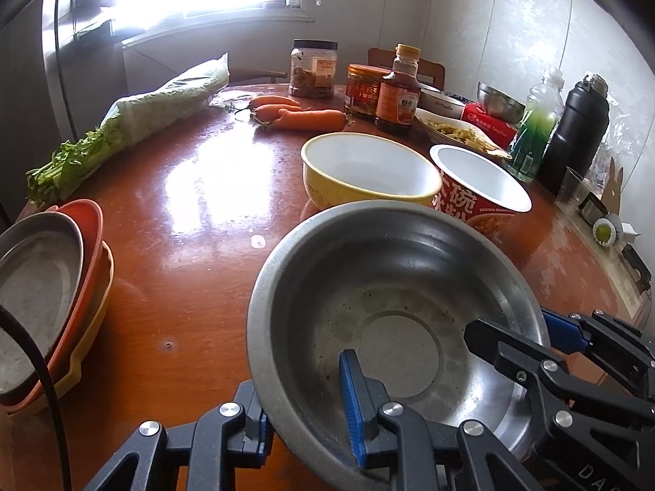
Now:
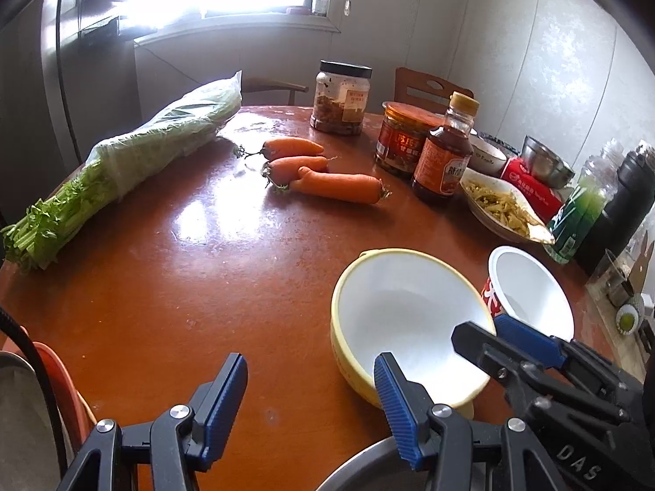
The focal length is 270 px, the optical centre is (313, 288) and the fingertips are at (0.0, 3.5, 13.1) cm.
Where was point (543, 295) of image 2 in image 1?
[499, 184]
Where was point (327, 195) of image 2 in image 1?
[302, 127]
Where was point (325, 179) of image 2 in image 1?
[299, 115]
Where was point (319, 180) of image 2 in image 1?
[295, 116]
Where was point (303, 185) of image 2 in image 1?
[282, 121]
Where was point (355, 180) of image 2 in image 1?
[324, 113]
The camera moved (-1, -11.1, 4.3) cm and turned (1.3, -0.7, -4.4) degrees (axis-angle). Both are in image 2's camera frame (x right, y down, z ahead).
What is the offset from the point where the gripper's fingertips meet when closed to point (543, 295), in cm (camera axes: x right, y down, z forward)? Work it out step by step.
Match in image 1: (499, 184)
Lens distortion: too large to triangulate
Depth ≈ 19.0 cm
Right of the camera ≈ 22.3 cm
Down from the camera ≈ 0.7 cm
Offset = (right, down, depth) - fingertips = (22.3, 0.7, 19.0) - (0.0, 3.5, 13.1) = (22.3, -2.8, 5.9) cm
Between the fingers? no
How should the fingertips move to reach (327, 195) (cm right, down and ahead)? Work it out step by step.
Match in image 1: (302, 127)
Lens distortion: too large to triangulate
Depth ≈ 28.2 cm
Right of the camera ≈ 1.6 cm
Down from the camera ≈ -10.2 cm
Offset = (right, down, depth) - fingertips = (1.6, -10.2, 28.2) - (0.0, 3.5, 13.1) = (1.6, -13.7, 15.1) cm
Between the fingers? no
